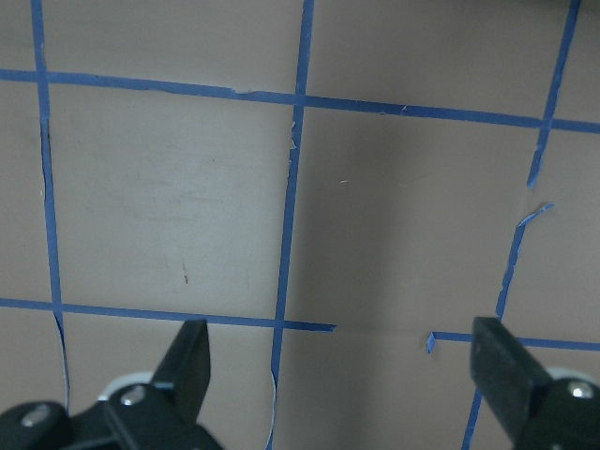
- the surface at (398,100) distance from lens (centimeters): 41.5
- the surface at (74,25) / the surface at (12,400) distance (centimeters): 42.0
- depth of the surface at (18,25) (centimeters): 39.1
